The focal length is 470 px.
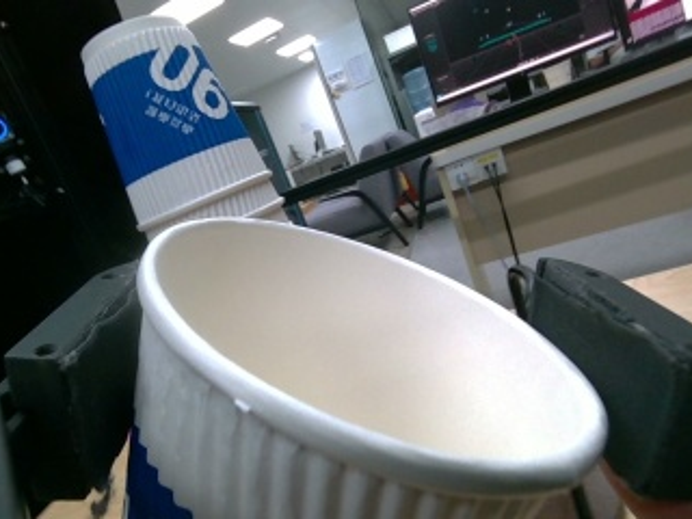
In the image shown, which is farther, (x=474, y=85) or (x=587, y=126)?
(x=474, y=85)

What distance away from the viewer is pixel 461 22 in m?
1.681

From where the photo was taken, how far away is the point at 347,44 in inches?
186.13

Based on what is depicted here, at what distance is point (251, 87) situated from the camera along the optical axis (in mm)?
4655

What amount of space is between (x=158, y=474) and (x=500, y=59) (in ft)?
6.174

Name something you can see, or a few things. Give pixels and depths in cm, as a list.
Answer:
- cup (357, 366): 10.2 cm

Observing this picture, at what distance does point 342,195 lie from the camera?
3.613m

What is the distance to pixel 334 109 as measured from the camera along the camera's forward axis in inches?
191.51

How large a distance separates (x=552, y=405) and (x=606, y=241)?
2.425m

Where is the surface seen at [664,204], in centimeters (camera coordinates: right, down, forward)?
(91.0, -15.8, 142.4)

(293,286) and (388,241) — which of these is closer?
(293,286)

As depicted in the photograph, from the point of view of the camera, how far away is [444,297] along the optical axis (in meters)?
0.098

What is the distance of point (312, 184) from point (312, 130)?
401.8 centimetres

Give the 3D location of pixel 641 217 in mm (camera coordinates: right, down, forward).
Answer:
(859, -124, 1448)

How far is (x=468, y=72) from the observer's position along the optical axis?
68.10 inches

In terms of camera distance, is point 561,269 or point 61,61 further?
point 61,61

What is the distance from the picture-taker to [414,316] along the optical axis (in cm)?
10.0

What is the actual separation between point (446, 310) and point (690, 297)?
40.4 centimetres
